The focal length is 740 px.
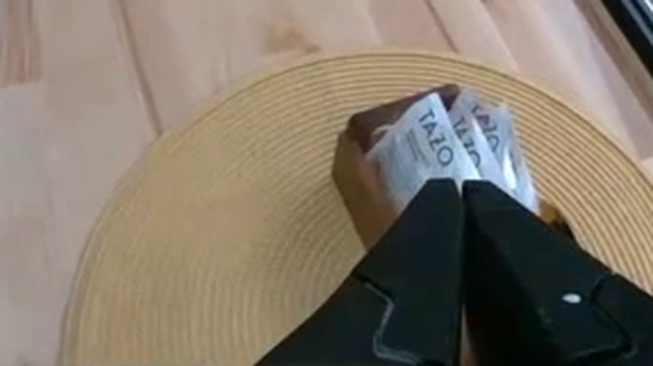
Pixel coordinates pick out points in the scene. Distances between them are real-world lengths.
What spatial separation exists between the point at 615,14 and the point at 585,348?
1.775 feet

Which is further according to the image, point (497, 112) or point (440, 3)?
point (440, 3)

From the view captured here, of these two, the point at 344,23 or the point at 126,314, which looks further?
the point at 344,23

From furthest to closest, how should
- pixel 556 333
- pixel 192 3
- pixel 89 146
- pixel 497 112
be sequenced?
1. pixel 192 3
2. pixel 89 146
3. pixel 497 112
4. pixel 556 333

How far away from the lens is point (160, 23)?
508 millimetres

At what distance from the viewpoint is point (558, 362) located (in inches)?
2.48

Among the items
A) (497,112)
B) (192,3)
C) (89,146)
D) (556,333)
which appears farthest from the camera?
(192,3)

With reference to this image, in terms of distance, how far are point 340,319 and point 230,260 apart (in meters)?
0.372

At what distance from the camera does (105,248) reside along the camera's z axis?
1.420 feet

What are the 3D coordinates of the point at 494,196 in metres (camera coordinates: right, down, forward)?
(0.023, 0.002, 0.098)

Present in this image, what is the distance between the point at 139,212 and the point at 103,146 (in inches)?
2.02

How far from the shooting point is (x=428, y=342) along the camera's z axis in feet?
0.208

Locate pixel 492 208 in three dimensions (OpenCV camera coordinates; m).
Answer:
(0.021, 0.003, 0.092)

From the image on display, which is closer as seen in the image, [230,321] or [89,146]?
[230,321]

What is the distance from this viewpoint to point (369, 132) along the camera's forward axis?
41.1 cm

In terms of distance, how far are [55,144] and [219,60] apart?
0.114m

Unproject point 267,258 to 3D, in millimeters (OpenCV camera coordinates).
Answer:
(-33, 42, 437)

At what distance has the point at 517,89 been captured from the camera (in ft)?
1.652

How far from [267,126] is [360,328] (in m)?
0.416

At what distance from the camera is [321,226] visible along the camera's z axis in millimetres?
448

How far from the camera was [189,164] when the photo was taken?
0.461 m

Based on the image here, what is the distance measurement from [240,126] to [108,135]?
79 mm

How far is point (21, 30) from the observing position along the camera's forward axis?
1.631 feet
